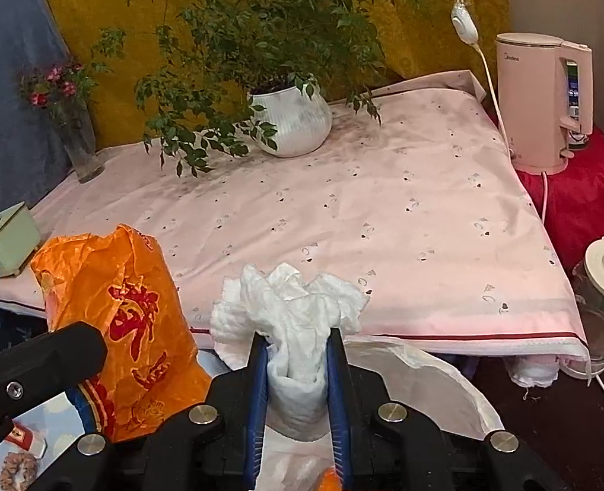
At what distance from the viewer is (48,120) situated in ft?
3.267

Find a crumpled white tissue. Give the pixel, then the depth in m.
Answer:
[293,317], 0.113 m

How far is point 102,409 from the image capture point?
0.114 m

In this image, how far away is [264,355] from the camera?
0.338ft

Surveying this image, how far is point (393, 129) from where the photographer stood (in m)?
0.686

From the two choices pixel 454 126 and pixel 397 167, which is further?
pixel 454 126

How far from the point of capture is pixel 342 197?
53.2 cm

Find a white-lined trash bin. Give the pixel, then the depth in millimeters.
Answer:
[438,383], 305 millimeters

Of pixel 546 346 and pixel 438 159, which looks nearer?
pixel 546 346

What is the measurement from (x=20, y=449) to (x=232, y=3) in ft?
2.391

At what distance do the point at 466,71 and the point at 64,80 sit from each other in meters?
1.070

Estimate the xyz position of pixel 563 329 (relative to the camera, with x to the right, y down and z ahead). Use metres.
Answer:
(0.241, 0.075, 0.269)

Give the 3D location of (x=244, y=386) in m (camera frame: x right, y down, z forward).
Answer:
(-0.015, 0.036, 0.089)

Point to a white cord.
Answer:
(465, 21)

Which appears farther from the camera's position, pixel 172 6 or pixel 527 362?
pixel 172 6

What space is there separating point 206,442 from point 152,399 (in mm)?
92

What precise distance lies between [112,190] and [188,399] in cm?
84.1

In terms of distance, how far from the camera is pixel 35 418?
0.363m

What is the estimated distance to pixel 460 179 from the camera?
501mm

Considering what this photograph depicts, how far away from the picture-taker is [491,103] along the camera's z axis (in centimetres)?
67.5
